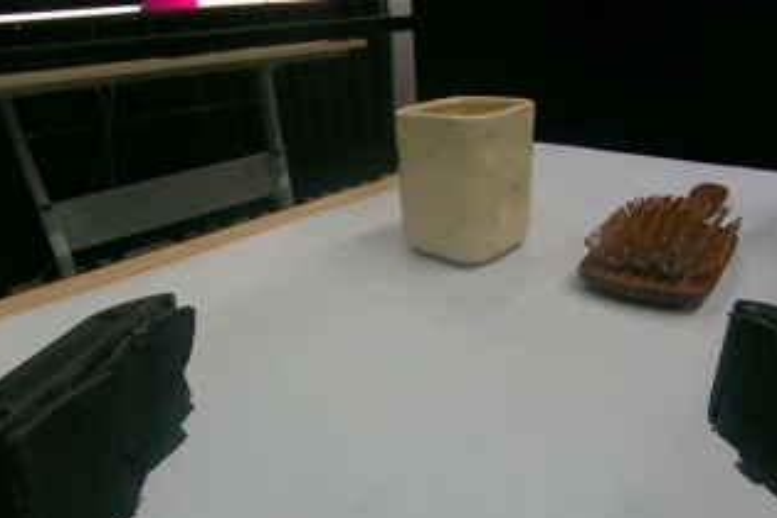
Moving rightward in the image from the cup, is the gripper heading away from or toward the hairbrush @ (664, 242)? Answer: Toward
Sweeping the cup farther from the hairbrush: fingers go on which side of the cup, right or left, in the camera view? Answer: Right
If you index the photo as a matrix with rows counted from the top, does the hairbrush sit in an earlier row than the cup? Answer: No
